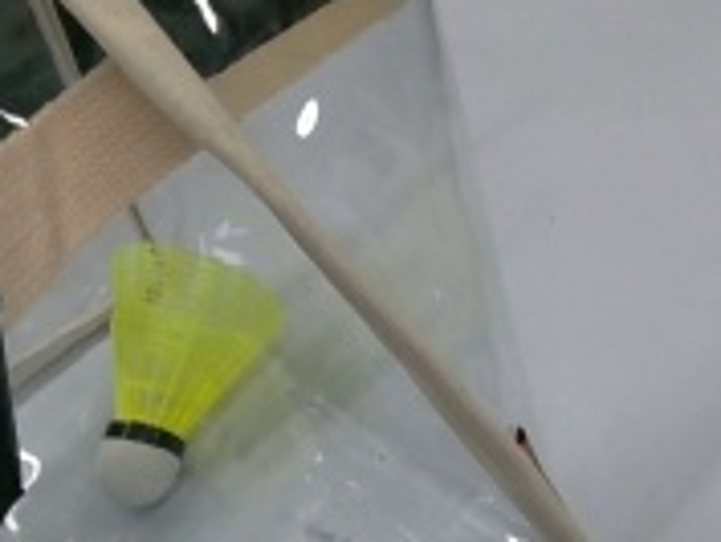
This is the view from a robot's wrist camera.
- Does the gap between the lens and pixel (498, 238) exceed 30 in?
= No
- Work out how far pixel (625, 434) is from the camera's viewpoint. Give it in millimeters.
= 265
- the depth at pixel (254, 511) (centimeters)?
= 27.6
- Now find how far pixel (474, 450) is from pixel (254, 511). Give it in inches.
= 4.2
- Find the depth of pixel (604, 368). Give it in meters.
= 0.286
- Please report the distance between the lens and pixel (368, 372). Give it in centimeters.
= 31.1
